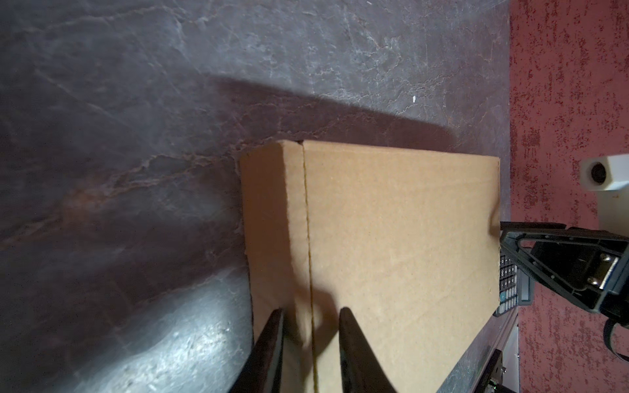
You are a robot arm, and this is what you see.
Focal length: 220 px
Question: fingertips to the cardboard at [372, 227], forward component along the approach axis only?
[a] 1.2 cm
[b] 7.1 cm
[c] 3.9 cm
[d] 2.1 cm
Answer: c

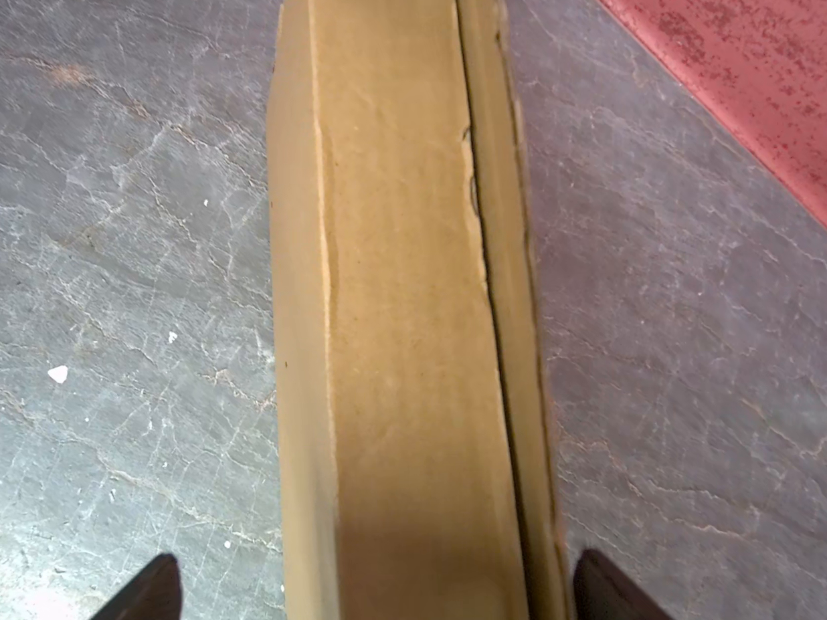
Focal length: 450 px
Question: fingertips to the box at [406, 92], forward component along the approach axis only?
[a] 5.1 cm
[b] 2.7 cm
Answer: a

